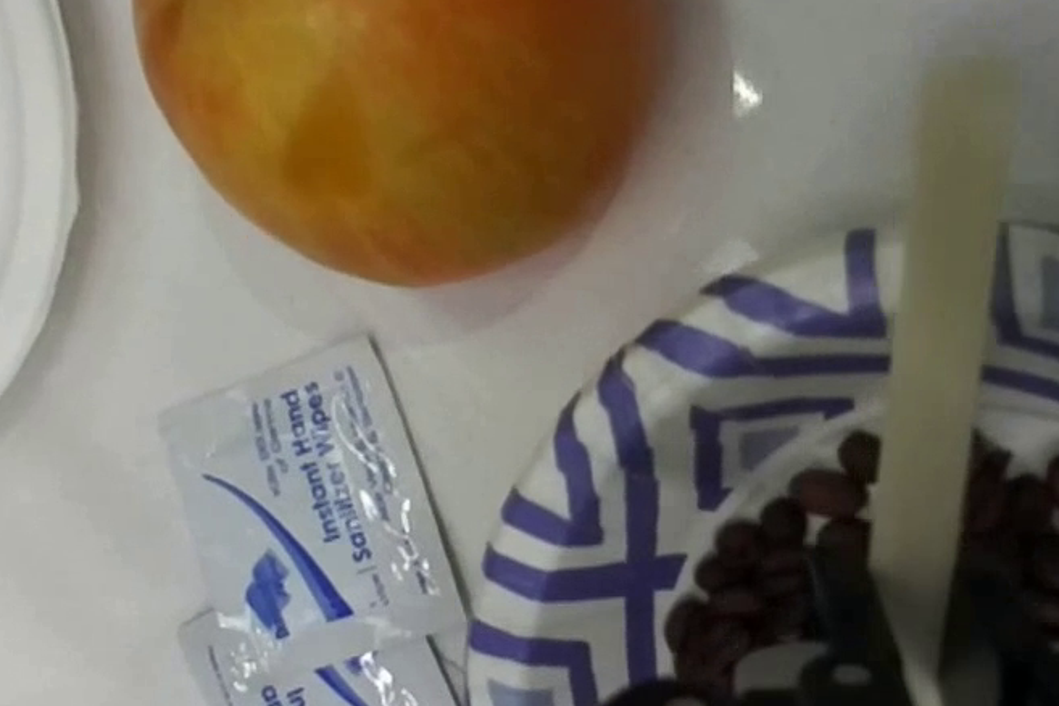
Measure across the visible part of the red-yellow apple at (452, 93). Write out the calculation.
Physical size ≈ 6.8 cm
Edge pixels: (153, 93), (652, 93)
Size in pixels = 652 - 153 = 499 px
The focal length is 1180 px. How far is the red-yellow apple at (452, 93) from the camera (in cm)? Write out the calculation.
Depth = focal length · physical size / size in pixels = 1180 · 6.8 / 499 = 16.1 cm
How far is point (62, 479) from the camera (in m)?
0.24
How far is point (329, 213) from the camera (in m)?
0.16
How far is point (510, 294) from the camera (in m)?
0.21
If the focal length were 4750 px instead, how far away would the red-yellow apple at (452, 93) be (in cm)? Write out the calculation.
Depth = focal length · physical size / size in pixels = 4750 · 6.8 / 499 = 64.7 cm
